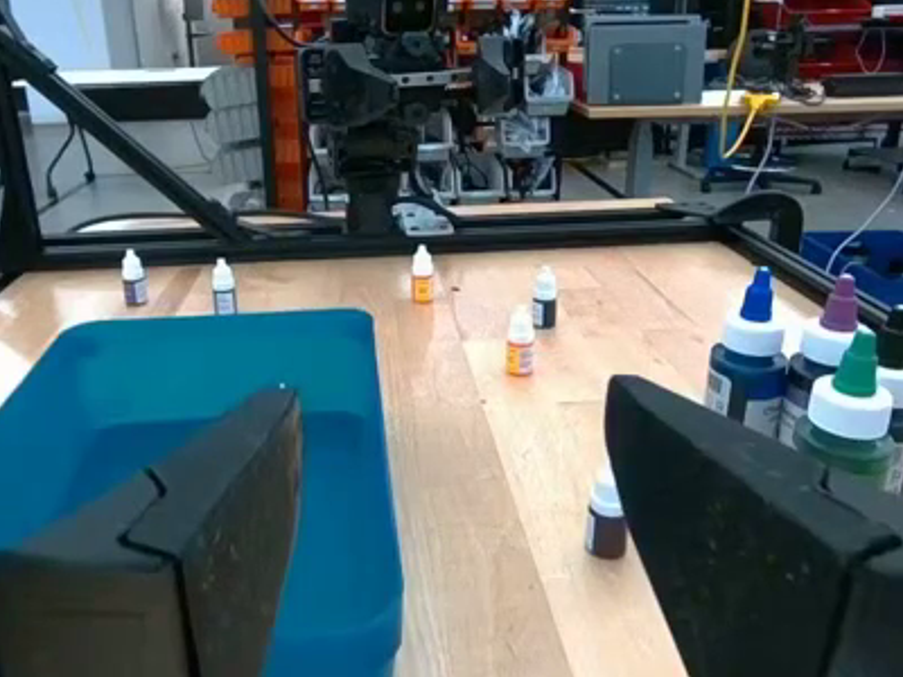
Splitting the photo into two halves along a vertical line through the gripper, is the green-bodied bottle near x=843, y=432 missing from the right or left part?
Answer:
left
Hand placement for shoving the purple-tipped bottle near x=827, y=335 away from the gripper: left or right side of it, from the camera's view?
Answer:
left
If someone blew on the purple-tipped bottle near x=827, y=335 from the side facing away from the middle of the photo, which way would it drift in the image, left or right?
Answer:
left
